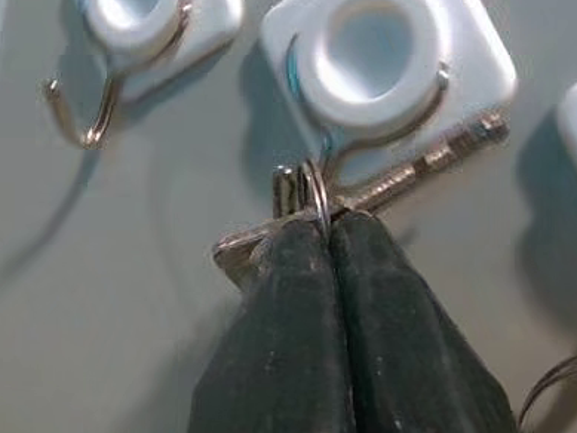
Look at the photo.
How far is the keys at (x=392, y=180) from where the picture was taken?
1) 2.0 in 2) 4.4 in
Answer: 2
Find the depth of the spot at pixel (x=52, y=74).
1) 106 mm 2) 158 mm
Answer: 2
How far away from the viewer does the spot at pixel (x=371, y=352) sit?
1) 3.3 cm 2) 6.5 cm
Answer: 2
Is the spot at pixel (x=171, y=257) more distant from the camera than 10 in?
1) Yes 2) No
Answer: 2
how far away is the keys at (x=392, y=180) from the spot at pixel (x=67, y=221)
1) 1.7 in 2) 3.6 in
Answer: 2
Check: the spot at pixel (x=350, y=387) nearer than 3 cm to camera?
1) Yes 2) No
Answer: 2
